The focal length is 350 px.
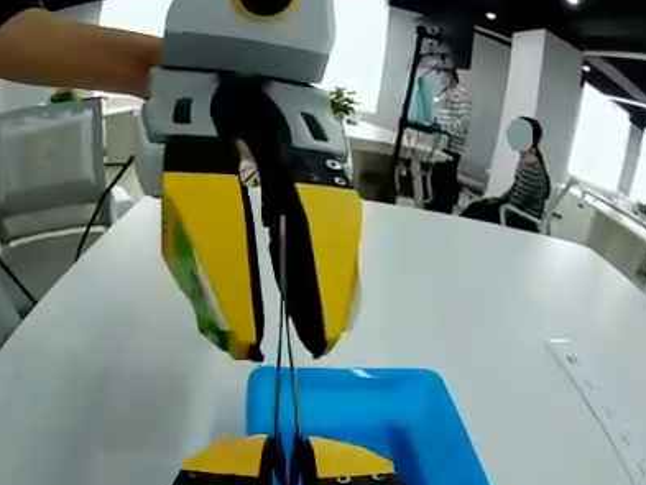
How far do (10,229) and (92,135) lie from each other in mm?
467

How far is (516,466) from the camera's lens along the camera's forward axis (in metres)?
0.19

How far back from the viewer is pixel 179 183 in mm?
84

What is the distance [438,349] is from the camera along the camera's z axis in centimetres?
31.4

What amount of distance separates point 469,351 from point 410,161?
2008 mm

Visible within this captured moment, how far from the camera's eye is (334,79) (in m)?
3.94

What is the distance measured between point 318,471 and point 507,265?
57.6 centimetres

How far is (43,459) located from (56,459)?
1.0cm

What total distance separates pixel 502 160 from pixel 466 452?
430.3 cm

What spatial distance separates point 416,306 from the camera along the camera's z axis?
381 millimetres

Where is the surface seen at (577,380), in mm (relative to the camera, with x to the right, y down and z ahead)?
(291, 141, 288)

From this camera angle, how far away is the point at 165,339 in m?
0.26

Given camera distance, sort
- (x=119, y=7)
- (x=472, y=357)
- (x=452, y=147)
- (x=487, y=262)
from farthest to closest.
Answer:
1. (x=119, y=7)
2. (x=452, y=147)
3. (x=487, y=262)
4. (x=472, y=357)

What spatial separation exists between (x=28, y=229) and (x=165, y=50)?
1.28 m

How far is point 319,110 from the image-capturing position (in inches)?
5.75

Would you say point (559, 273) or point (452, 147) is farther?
point (452, 147)

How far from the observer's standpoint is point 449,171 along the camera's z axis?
92.84 inches

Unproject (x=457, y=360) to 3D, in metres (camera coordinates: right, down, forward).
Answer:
(0.132, 0.110, 0.302)

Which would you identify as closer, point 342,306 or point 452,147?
point 342,306

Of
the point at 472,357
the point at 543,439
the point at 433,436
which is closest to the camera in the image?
the point at 433,436

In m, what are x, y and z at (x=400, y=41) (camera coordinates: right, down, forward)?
(1.025, -2.571, 3.828)

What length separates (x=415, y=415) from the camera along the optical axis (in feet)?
0.68

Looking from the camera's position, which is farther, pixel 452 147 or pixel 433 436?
pixel 452 147
